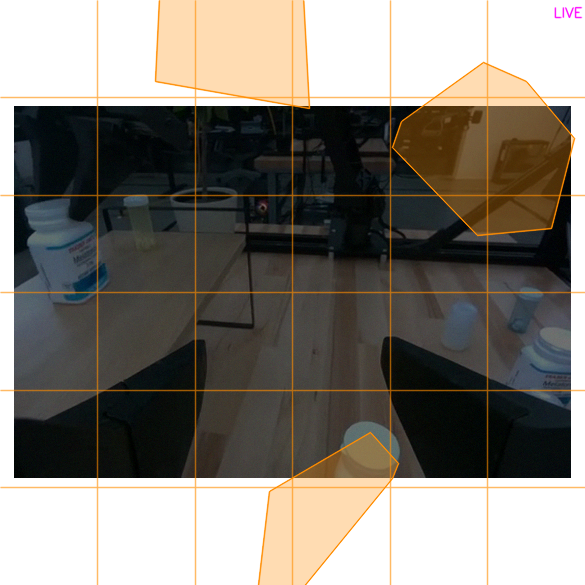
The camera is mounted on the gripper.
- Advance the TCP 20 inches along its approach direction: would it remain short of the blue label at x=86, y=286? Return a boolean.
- False
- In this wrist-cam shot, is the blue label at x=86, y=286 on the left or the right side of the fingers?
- Left
